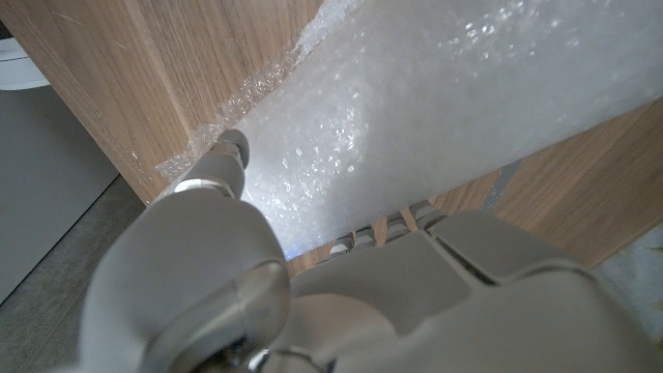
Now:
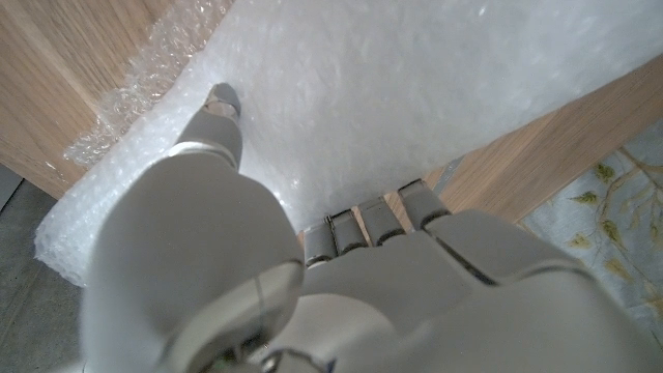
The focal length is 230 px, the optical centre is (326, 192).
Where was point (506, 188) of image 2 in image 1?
[563, 225]
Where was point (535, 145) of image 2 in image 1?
[596, 175]
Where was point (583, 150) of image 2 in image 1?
out of view
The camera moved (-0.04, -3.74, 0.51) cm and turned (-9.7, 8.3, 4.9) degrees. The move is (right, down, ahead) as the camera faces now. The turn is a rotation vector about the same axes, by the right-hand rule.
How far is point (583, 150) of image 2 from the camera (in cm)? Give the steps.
Match in image 1: out of view, so can't triangulate
Estimated depth ≈ 32.6 cm
